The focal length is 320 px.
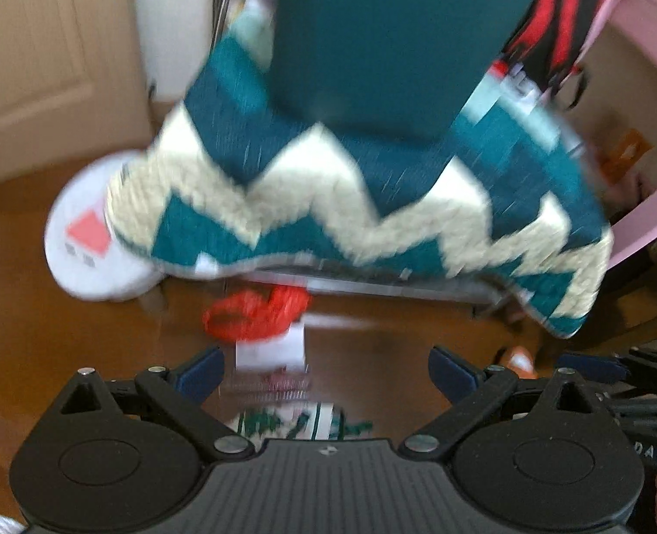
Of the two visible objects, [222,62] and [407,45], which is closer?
[407,45]

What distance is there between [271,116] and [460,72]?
18.7 centimetres

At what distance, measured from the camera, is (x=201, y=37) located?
0.57 m

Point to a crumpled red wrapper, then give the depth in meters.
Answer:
(255, 314), 0.584 meters

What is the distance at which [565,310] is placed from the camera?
18.58 inches

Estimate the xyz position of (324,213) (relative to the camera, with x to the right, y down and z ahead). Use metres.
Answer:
(-0.004, -0.055, 0.332)

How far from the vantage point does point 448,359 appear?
4.58 inches

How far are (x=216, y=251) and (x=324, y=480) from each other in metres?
0.37

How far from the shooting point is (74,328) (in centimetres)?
50.9

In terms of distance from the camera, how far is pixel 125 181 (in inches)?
11.45

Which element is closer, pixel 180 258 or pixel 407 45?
pixel 407 45

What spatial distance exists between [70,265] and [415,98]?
0.53 metres

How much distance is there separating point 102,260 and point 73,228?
9.7 cm

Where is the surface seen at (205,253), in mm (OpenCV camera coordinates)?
(-154, -17, 384)

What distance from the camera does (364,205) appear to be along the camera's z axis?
31.8 cm

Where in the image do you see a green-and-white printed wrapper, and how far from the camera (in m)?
(296,420), 0.507 m

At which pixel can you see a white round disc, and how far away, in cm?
(92, 238), 42.1 cm

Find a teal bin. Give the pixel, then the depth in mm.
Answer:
(386, 55), 220 mm

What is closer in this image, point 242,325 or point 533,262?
point 533,262

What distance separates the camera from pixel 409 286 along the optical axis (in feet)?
1.88

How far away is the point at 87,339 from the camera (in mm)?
509

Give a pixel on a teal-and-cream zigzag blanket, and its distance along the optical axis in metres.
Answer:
(374, 198), 0.310 metres

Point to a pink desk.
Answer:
[645,27]
